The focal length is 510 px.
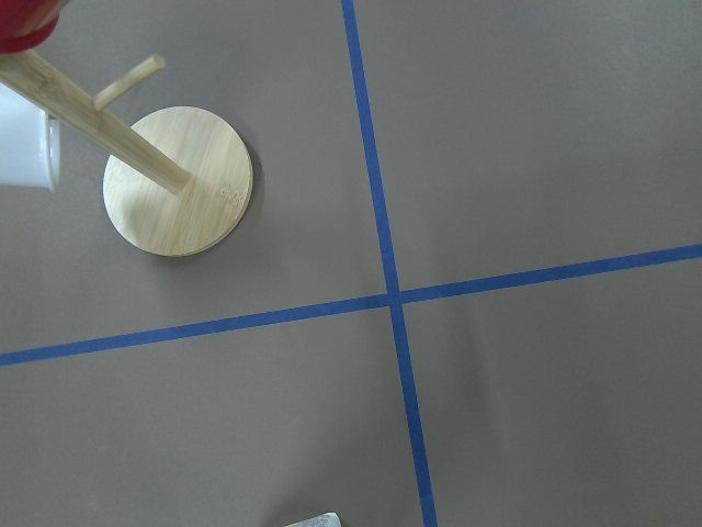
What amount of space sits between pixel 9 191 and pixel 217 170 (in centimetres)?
19.9

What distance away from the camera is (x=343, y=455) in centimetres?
39.3

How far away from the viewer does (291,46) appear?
44.5 centimetres

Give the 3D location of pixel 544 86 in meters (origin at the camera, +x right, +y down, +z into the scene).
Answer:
(0.158, -0.147, 0.417)

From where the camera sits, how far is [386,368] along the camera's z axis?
1.310 ft

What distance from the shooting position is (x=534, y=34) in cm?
42.3

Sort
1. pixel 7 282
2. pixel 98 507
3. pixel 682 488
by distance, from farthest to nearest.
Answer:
1. pixel 7 282
2. pixel 98 507
3. pixel 682 488

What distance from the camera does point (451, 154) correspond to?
41.7 cm

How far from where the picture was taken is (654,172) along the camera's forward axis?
398mm

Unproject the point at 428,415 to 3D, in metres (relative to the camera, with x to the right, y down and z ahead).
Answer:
(0.059, 0.114, 0.391)

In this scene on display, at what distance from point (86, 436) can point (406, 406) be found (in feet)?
0.86

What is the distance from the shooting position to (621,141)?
0.40 metres

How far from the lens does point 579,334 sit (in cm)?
38.7

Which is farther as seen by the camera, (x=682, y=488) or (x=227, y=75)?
(x=227, y=75)

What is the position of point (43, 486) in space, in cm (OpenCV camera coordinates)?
(-25.2, 18.0, 41.5)

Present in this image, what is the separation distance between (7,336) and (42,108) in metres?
0.26

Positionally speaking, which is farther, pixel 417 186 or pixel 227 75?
pixel 227 75

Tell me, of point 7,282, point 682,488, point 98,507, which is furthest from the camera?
point 7,282

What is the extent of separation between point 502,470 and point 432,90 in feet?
1.00

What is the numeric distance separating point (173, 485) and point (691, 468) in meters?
0.39

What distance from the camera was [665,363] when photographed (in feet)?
1.24

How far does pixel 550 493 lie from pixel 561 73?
0.33m

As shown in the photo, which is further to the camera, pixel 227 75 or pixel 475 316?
pixel 227 75
